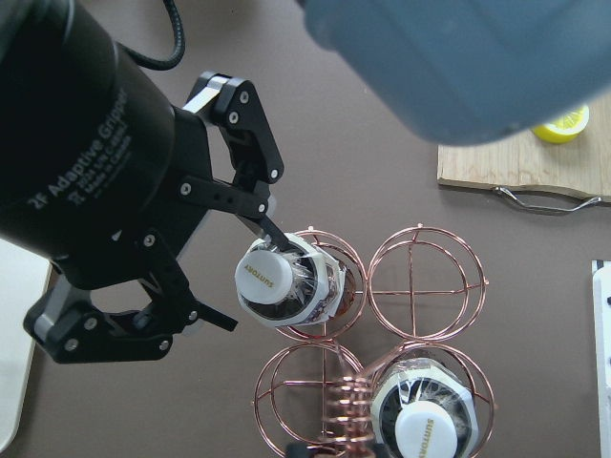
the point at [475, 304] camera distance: 0.46 m
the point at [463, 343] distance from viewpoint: 0.45 m
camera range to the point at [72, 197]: 0.14 m
